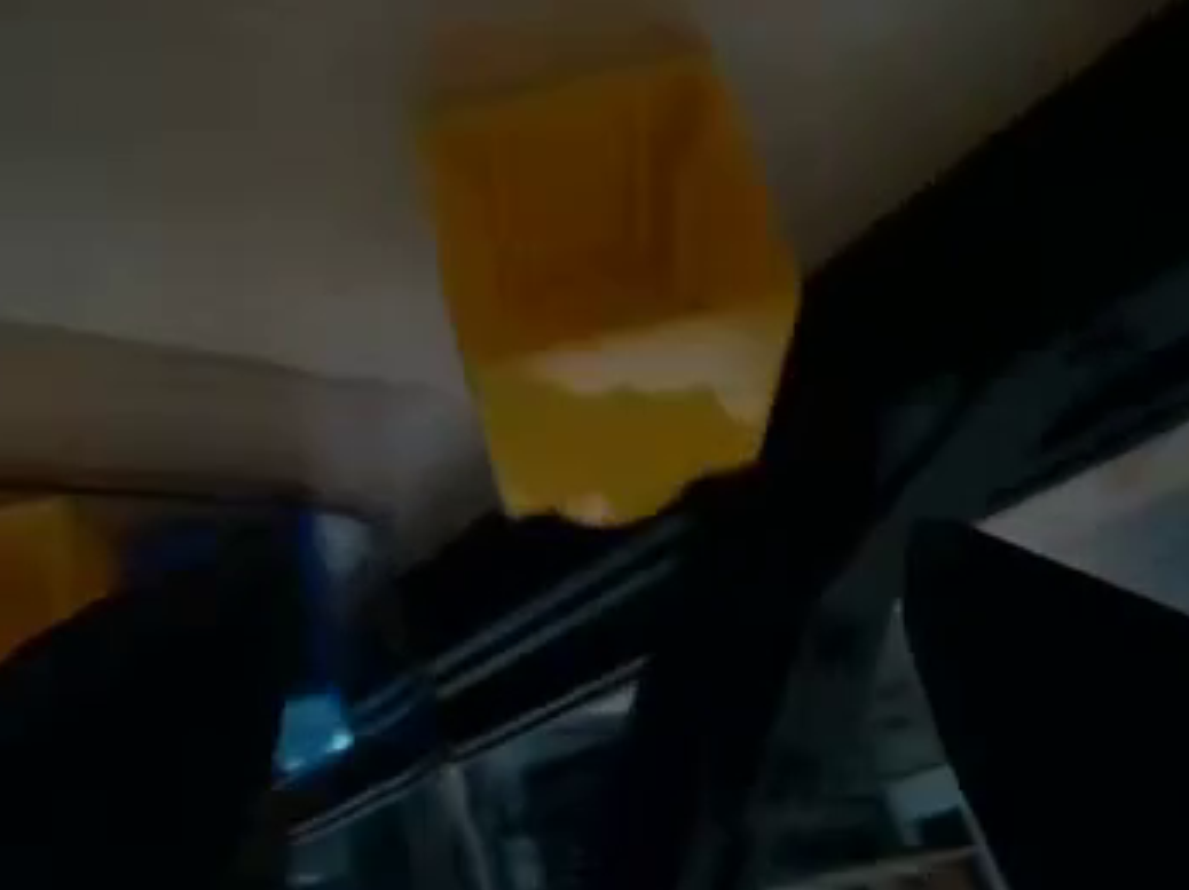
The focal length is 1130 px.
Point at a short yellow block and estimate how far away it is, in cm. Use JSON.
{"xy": [613, 262], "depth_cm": 10.6}
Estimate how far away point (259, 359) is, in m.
0.152
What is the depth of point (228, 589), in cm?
8.6
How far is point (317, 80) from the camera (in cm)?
10.9
